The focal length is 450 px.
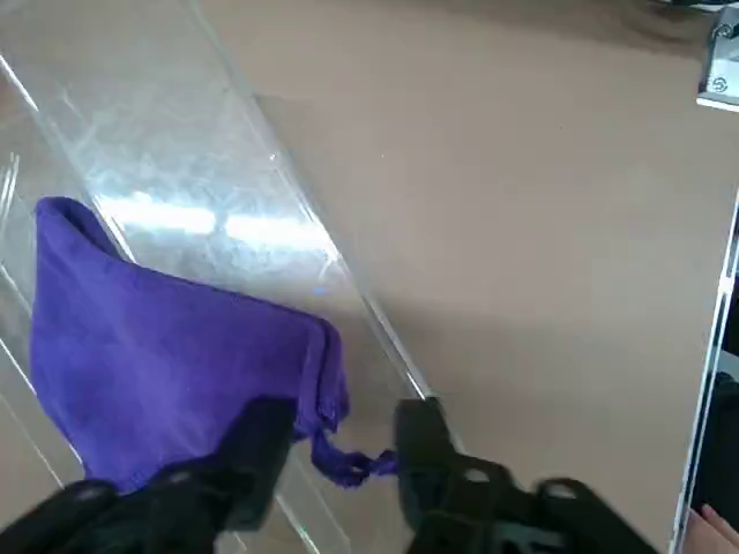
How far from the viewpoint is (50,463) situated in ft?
1.043

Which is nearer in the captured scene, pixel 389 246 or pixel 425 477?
pixel 425 477

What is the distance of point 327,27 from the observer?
0.326 metres

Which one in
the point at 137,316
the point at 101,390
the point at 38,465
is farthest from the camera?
the point at 38,465

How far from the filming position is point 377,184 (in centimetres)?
33.1

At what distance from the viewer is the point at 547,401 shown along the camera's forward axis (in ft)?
1.132

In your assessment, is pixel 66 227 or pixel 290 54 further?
pixel 290 54

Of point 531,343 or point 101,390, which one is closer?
point 101,390

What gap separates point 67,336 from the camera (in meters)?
0.214

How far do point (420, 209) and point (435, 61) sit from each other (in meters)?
0.111

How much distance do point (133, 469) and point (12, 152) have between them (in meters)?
0.245

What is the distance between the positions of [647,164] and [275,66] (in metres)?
0.294

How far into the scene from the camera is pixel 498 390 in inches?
13.47

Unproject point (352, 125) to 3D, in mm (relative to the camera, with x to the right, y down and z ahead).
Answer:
(-15, -116, 329)

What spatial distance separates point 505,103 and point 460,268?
0.427 ft

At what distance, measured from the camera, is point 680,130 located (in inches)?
13.70

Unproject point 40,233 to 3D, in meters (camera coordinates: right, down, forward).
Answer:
(-0.149, -0.022, 0.199)

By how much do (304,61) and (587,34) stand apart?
0.218m

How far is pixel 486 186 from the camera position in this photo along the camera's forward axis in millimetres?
338

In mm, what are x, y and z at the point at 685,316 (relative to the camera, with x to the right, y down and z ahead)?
(248, 28, 352)

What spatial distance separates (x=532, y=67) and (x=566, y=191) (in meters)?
0.097

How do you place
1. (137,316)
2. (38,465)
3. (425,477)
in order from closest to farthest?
1. (425,477)
2. (137,316)
3. (38,465)

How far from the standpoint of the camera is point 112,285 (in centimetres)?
18.9
